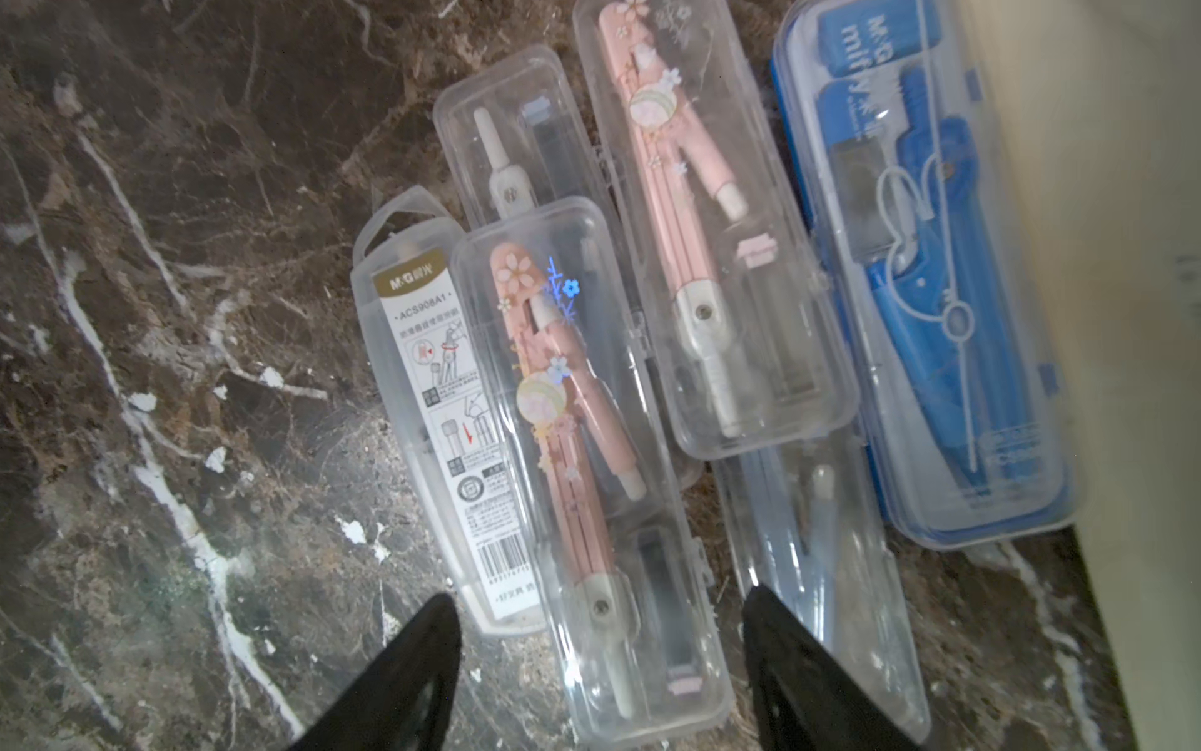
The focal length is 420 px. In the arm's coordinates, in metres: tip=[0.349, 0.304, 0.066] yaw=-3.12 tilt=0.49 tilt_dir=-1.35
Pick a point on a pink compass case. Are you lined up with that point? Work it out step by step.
Pink compass case: at (584, 455)
Going straight down, the gripper lands at: (608, 572)
Gap right in the picture ≈ -0.007 m
Gap up in the picture ≈ 0.030 m
Picture right, in the arm's axes = (cos(yaw), sin(yaw)) = (cos(-3.12), sin(-3.12)) = (-1.000, -0.022)
Picture up, in the arm's axes = (-sin(yaw), cos(yaw)) = (0.022, -1.000)
Move = gap right × picture right + gap up × picture up = -0.007 × (-1.000, -0.022) + 0.030 × (0.022, -1.000) = (0.008, -0.030) m
Goal = tip + move = (0.349, 0.304) + (0.008, -0.030) = (0.357, 0.274) m
Distance to move = √(0.008² + (-0.030)²) = 0.031 m
Lined up (within 0.02 m)? 0.031 ≥ 0.02, so no
